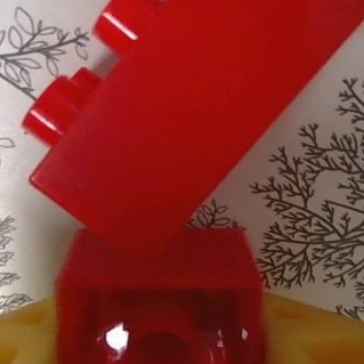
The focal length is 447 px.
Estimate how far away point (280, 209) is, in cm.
8.9
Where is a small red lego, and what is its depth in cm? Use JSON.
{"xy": [159, 321], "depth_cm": 7.2}
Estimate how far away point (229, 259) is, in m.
0.078
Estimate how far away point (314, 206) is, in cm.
8.9
